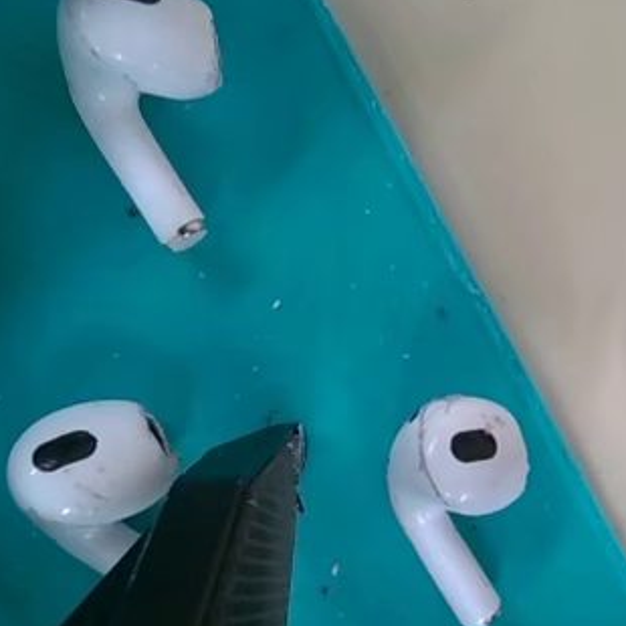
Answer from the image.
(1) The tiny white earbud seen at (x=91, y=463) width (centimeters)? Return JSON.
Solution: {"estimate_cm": 1.7}
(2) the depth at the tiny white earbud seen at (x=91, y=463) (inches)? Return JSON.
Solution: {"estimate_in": 3.9}
